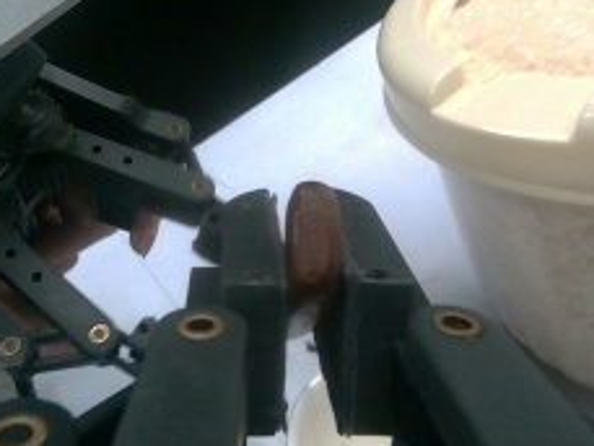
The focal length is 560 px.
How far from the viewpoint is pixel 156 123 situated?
18.3cm

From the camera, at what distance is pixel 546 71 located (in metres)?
0.157

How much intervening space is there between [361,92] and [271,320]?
45.7 centimetres

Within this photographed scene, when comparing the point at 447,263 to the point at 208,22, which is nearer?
the point at 447,263

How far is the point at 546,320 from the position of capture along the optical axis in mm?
208

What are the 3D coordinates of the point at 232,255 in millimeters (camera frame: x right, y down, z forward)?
(-10, 5, 86)

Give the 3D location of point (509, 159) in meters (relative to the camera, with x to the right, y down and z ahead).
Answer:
(0.053, -0.016, 0.148)

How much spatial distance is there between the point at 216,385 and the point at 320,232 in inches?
1.35

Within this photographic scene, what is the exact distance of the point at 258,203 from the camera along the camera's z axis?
10.6cm

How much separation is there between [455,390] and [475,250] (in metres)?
0.177

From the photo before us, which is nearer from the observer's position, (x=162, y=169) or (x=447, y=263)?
(x=162, y=169)

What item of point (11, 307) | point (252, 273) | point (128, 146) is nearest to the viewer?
point (252, 273)

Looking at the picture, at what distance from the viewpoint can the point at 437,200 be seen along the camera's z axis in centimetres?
36.6

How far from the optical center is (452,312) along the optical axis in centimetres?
7.6

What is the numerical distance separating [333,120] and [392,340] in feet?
1.400

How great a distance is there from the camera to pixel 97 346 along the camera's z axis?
0.156 metres

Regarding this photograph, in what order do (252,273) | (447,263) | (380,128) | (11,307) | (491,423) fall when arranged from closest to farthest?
(491,423), (252,273), (11,307), (447,263), (380,128)

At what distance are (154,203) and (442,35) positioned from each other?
0.374 ft

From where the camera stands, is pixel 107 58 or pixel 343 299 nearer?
pixel 343 299

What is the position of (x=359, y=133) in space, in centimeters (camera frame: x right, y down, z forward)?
(4.9, -7.3, 46.1)

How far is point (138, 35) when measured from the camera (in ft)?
3.351

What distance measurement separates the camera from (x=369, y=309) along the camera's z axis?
7.9cm

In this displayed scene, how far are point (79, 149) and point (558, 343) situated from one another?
0.584 feet
